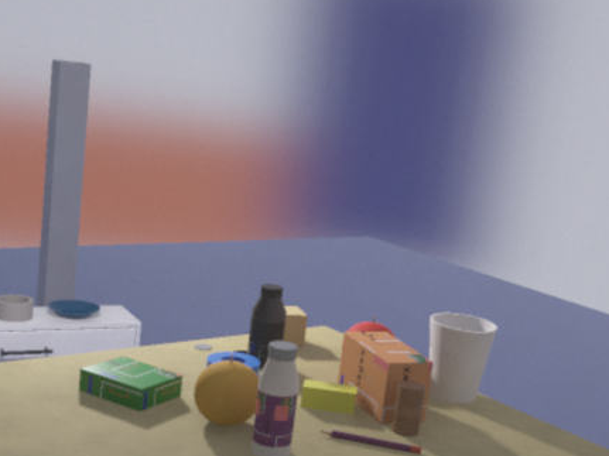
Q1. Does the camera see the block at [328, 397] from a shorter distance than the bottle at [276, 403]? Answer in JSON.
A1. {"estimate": false}

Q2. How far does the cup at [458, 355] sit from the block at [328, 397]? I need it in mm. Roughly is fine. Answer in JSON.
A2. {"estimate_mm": 188}

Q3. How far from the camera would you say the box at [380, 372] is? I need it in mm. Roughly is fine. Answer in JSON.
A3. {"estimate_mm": 1173}

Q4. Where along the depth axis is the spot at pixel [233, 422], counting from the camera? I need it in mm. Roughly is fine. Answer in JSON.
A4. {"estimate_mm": 1096}

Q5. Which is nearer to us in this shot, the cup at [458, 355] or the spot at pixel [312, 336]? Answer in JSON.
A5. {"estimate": "cup at [458, 355]"}

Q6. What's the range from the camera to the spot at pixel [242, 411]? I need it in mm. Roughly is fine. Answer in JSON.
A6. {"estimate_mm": 1087}

